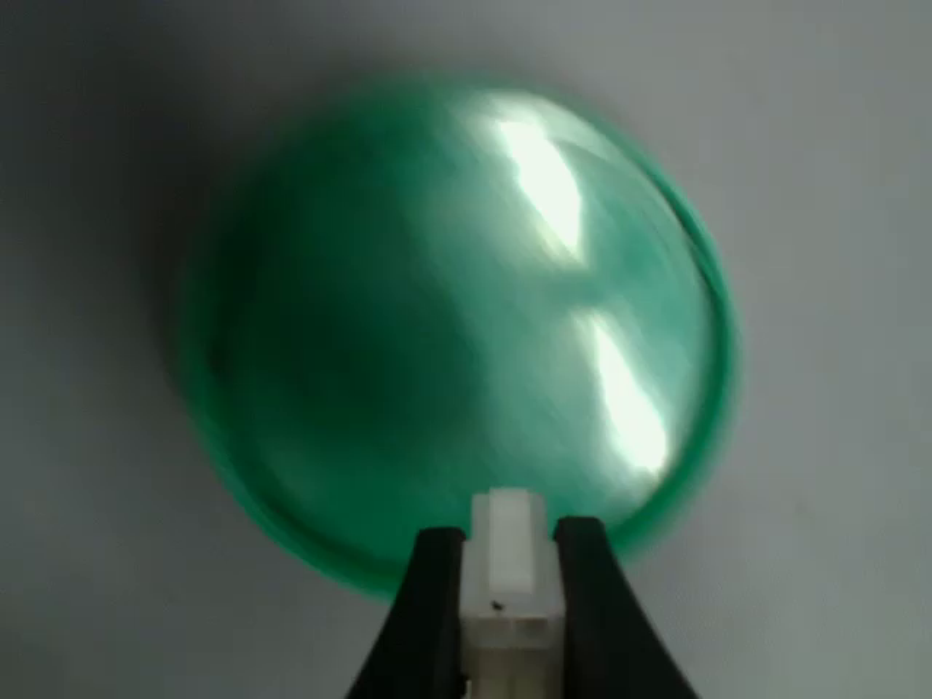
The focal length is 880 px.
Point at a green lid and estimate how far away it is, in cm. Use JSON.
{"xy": [455, 297], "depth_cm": 14.2}
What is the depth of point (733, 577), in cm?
17.1
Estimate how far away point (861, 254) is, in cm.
14.7
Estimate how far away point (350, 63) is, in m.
0.129
